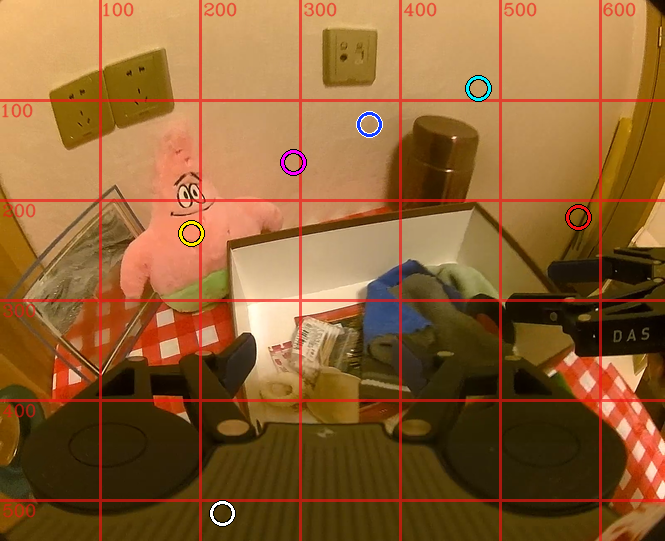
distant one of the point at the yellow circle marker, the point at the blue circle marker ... The point at the blue circle marker
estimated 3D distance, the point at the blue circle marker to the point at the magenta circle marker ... 140 mm
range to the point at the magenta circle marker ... 466 mm
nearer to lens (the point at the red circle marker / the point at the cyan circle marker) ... The point at the cyan circle marker
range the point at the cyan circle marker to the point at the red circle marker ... 1174 mm
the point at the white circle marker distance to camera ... 36 mm
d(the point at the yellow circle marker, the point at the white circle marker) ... 339 mm
